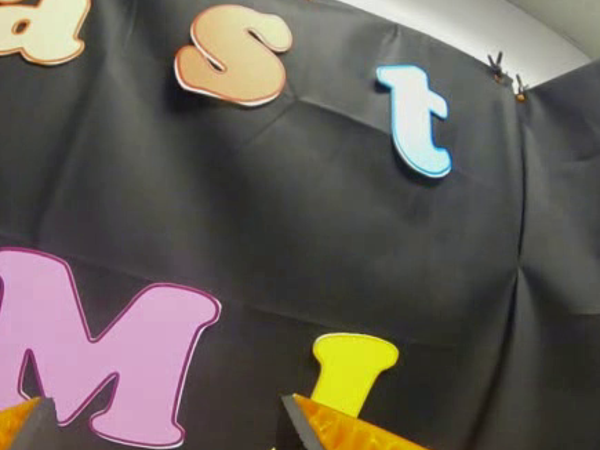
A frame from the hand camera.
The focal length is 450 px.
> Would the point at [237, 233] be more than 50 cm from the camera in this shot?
yes
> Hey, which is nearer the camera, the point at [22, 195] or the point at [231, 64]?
point at [22, 195]
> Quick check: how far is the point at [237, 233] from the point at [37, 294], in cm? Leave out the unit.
34.3
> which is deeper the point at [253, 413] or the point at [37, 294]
point at [253, 413]
